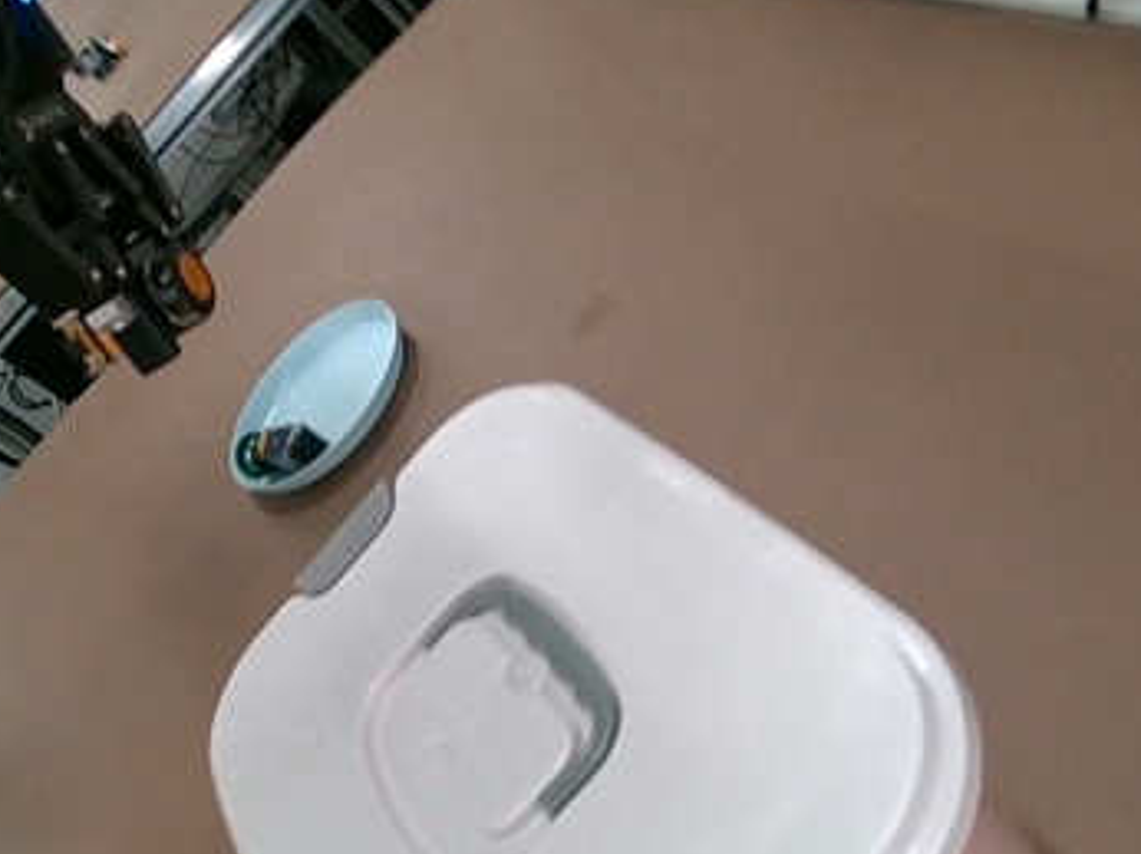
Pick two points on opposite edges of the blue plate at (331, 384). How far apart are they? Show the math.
Real size ≈ 18.4 cm
Opposite edges: (247, 490), (391, 310)
Size in the image = √((391 − 247)² + (490 − 310)²) = 231 px
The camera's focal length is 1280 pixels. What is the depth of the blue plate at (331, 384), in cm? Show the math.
Distance from the camera = focal length × real size / size in the image = 1280 × 18.4 / 231 = 102.0 cm
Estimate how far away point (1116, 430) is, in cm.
54.4
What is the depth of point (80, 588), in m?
1.172
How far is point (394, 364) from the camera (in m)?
0.955
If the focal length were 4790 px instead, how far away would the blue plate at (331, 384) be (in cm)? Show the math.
Distance from the camera = focal length × real size / size in the image = 4790 × 18.4 / 231 = 381.5 cm
